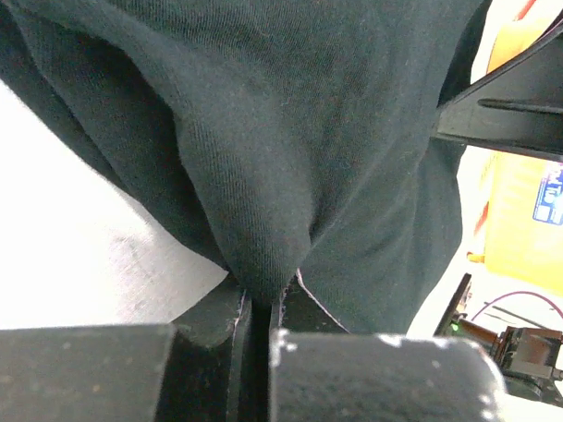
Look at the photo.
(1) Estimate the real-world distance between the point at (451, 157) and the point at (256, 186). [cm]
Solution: 26.2 centimeters
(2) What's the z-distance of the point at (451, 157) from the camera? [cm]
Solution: 30.8 centimeters
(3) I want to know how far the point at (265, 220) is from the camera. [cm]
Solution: 10.0 centimeters
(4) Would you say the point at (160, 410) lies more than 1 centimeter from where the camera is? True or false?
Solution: true
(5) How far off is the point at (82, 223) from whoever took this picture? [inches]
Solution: 3.8 inches
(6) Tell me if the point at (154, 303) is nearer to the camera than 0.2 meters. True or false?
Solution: true
